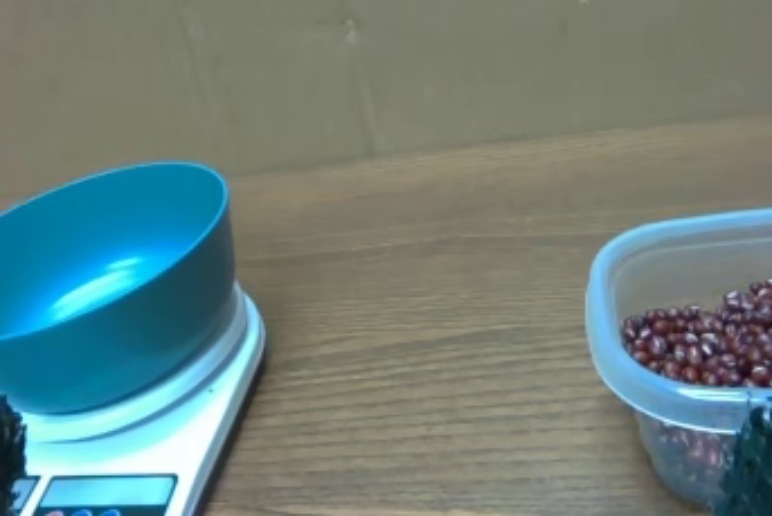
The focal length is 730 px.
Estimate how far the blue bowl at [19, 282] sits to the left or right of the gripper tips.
Left: 21.5 cm.
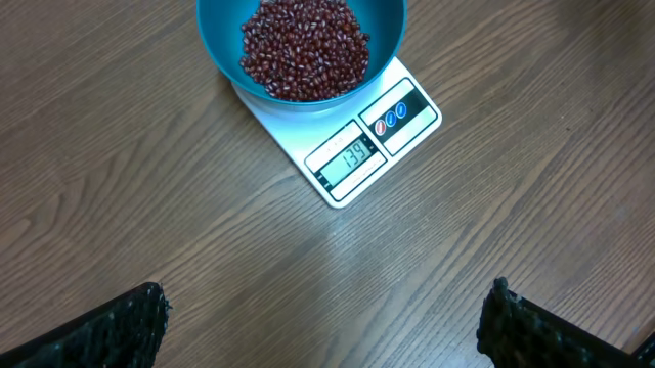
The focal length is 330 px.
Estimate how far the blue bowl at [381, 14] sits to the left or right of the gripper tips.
Right: 4.8 cm.
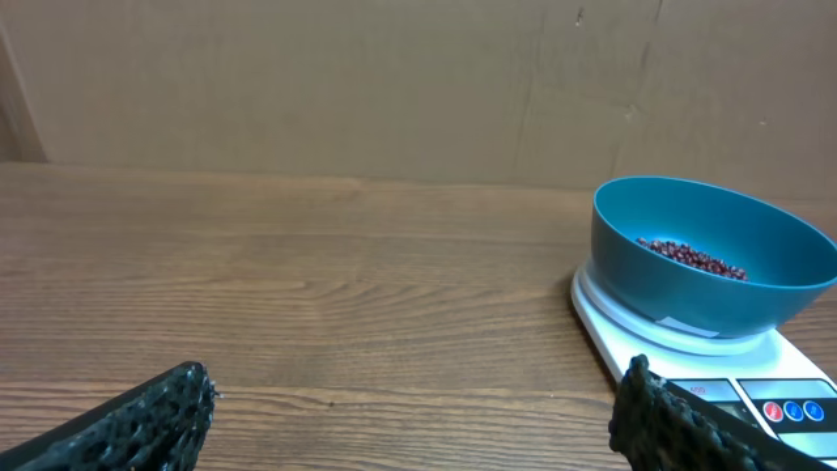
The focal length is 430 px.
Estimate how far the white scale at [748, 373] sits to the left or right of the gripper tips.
Right: 23.5 cm.
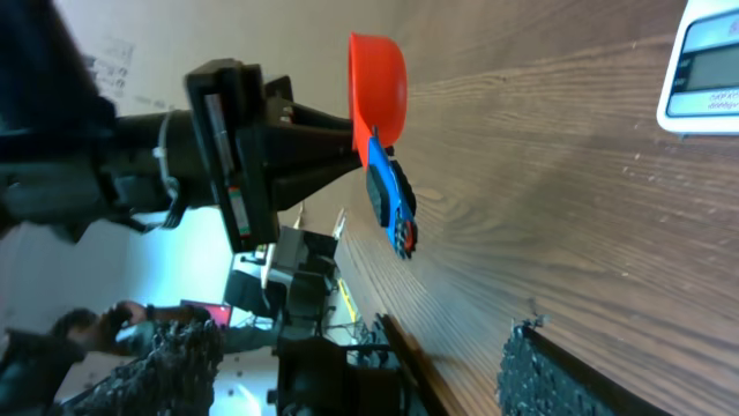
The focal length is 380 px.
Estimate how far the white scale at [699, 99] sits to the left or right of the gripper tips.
Right: 18.7 cm.
